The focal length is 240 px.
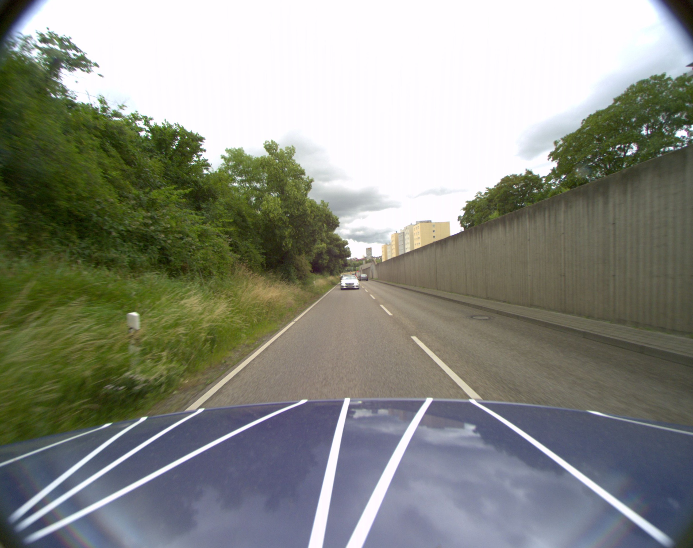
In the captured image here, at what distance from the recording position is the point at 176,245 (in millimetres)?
7683

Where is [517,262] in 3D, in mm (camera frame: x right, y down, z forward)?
(5889, -508, 8455)

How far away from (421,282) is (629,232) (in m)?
15.1

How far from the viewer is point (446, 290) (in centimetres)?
1491

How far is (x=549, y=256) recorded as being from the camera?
7060 mm

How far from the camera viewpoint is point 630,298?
5.09m

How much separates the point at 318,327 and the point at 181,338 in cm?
417

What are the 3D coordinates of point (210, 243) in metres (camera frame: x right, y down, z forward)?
(-5.24, -1.25, 9.25)

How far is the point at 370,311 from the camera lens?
10.6m

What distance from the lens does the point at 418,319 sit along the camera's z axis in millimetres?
8504

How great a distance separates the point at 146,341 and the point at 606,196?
9.50m

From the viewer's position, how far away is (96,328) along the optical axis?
365 centimetres

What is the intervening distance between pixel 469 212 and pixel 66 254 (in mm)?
67131

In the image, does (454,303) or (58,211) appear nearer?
(58,211)

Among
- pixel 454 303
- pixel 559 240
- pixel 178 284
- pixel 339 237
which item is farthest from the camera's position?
pixel 339 237

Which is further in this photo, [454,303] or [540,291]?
[454,303]

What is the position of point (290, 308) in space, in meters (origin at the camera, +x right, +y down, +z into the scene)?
(-2.73, 1.53, 11.60)

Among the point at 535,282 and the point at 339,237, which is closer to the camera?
the point at 535,282

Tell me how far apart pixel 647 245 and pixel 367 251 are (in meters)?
56.8

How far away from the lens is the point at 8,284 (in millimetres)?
3463

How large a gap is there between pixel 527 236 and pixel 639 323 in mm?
3705

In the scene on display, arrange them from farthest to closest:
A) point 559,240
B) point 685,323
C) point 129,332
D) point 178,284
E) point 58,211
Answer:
point 559,240 → point 178,284 → point 58,211 → point 685,323 → point 129,332

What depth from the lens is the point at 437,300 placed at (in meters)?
13.6
